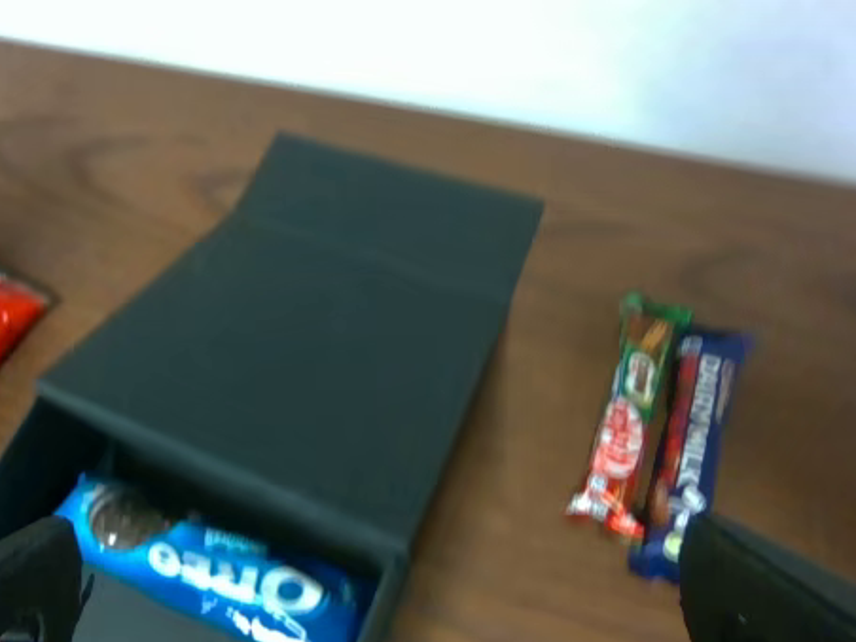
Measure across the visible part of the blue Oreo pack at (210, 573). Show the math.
Actual size ≈ 4.3 cm
Opposite edges: (189, 615), (231, 532)
Size in pixels = √((231 - 189)² + (615 - 532)²) = 93 px
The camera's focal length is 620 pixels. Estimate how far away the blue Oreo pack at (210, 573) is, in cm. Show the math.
Depth = focal length · actual size / size in pixels = 620 · 4.3 / 93 = 28.7 cm
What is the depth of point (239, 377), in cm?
32.0
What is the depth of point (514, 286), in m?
0.385
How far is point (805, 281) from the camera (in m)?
0.366
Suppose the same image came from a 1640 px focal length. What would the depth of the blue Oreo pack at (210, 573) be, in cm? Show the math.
Depth = focal length · actual size / size in pixels = 1640 · 4.3 / 93 = 75.8 cm
